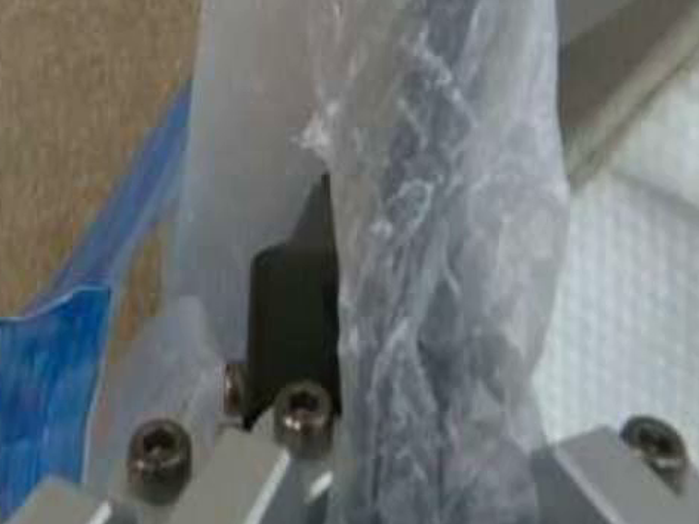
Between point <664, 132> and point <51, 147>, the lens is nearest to point <664, 132>.
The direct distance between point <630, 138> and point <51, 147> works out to 301mm.
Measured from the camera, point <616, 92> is 179mm away.
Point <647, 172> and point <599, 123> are 16mm apart.
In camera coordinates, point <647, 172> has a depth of 184mm.
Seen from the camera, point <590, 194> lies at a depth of 185mm.
